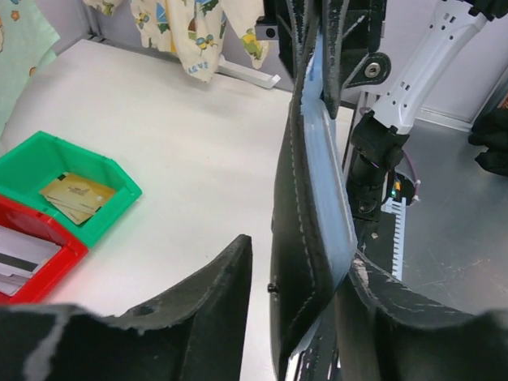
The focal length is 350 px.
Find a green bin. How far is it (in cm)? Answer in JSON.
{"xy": [46, 157], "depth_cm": 55.7}
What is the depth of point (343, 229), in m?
0.096
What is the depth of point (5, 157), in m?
0.504
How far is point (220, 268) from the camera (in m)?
0.101
